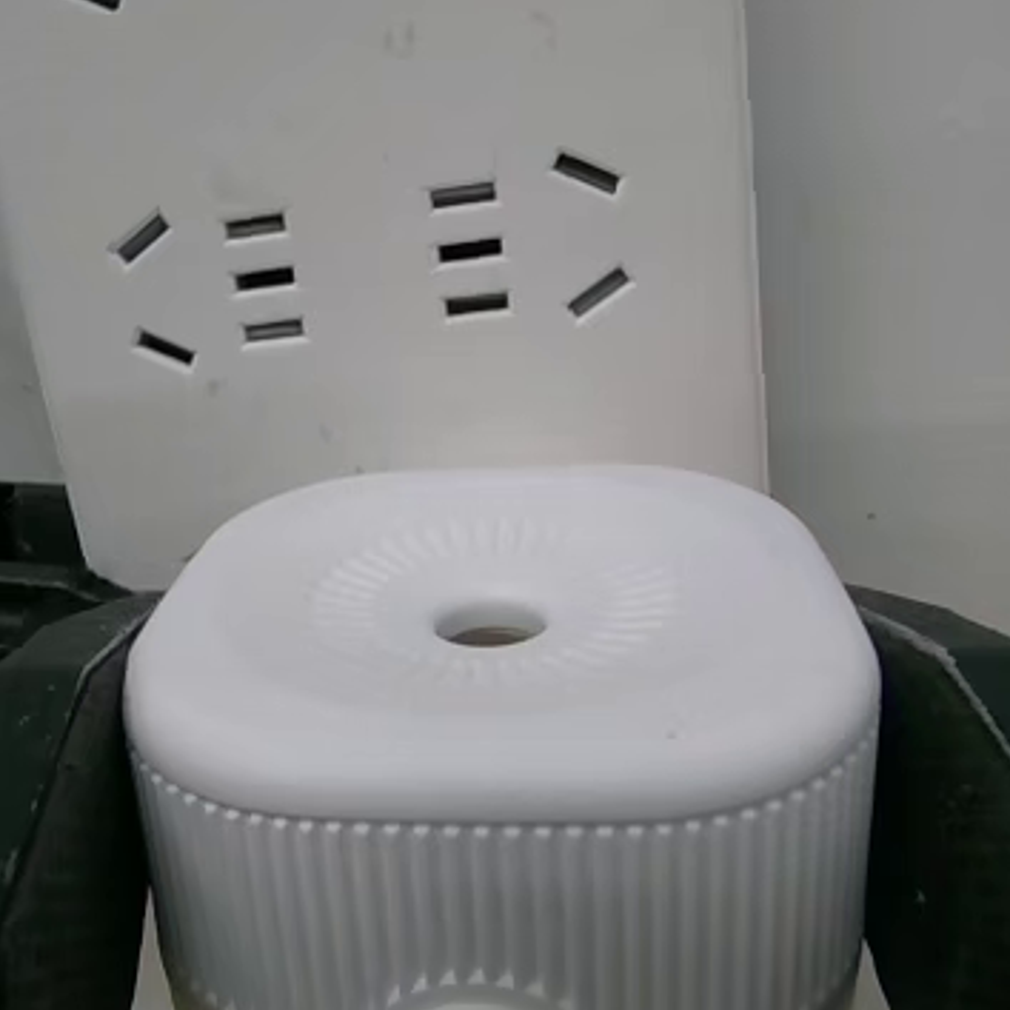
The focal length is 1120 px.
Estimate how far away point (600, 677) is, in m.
0.075
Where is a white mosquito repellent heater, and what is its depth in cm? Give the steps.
Pixel: (506, 711)
Edge pixels: (146, 831), (868, 831)
Size in the image = 868 - 146 = 722 px
Physical size ≈ 4.9 cm
Distance from the camera = focal length · physical size / size in the image = 1120 · 4.9 / 722 = 7.6 cm
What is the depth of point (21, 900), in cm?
6.0
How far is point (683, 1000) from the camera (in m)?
0.069
